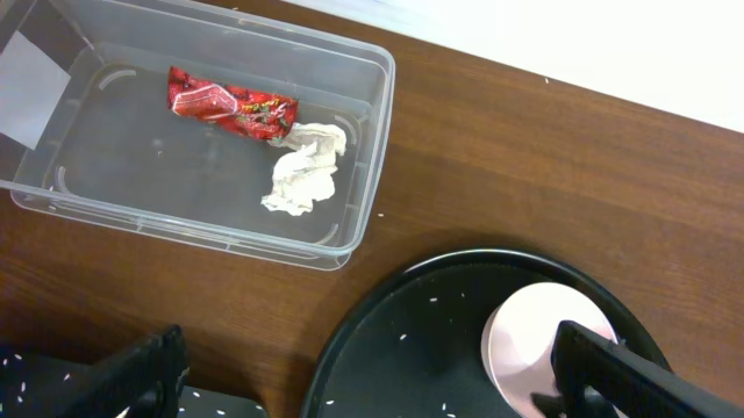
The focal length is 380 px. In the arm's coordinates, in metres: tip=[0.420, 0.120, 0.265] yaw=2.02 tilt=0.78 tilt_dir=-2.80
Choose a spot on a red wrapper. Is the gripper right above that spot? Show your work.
Red wrapper: pixel (254, 114)
Spot straight below the gripper: (341, 335)
Offset right in the picture ≈ -0.095 m
Offset up in the picture ≈ 0.212 m
Picture right, in the arm's axes = (cos(yaw), sin(yaw)) = (cos(2.02), sin(2.02)) = (-0.434, 0.901)
Picture up, in the arm's axes = (-sin(yaw), cos(yaw)) = (-0.901, -0.434)
Move = offset right · picture right + offset up · picture up = -0.095 · (-0.434, 0.901) + 0.212 · (-0.901, -0.434) = (-0.150, -0.178) m
New position = tip + move = (0.420, 0.120) + (-0.150, -0.178) = (0.270, -0.058) m
Length of the move = √((-0.150)² + (-0.178)²) = 0.233 m
Lined up (within 0.02 m)? 0.233 ≥ 0.02, so no
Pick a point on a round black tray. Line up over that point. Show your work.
Round black tray: pixel (401, 370)
Spot straight below the gripper: (341, 335)
Offset right in the picture ≈ 0.057 m
Offset up in the picture ≈ -0.031 m
Picture right, in the arm's axes = (cos(yaw), sin(yaw)) = (cos(2.02), sin(2.02)) = (-0.434, 0.901)
Picture up, in the arm's axes = (-sin(yaw), cos(yaw)) = (-0.901, -0.434)
Move = offset right · picture right + offset up · picture up = 0.057 · (-0.434, 0.901) + (-0.031) · (-0.901, -0.434) = (0.003, 0.065) m
New position = tip + move = (0.420, 0.120) + (0.003, 0.065) = (0.423, 0.185) m
Length of the move = √(0.003² + 0.065²) = 0.065 m
Lined up to begin with (within 0.02 m)? 0.065 ≥ 0.02, so no
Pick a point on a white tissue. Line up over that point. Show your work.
White tissue: pixel (316, 139)
Spot straight below the gripper: (341, 335)
Offset right in the picture ≈ -0.030 m
Offset up in the picture ≈ 0.183 m
Picture right, in the arm's axes = (cos(yaw), sin(yaw)) = (cos(2.02), sin(2.02)) = (-0.434, 0.901)
Picture up, in the arm's axes = (-sin(yaw), cos(yaw)) = (-0.901, -0.434)
Move = offset right · picture right + offset up · picture up = -0.030 · (-0.434, 0.901) + 0.183 · (-0.901, -0.434) = (-0.152, -0.106) m
New position = tip + move = (0.420, 0.120) + (-0.152, -0.106) = (0.268, 0.014) m
Length of the move = √((-0.152)² + (-0.106)²) = 0.185 m
Lined up to begin with (within 0.02 m)? 0.185 ≥ 0.02, so no
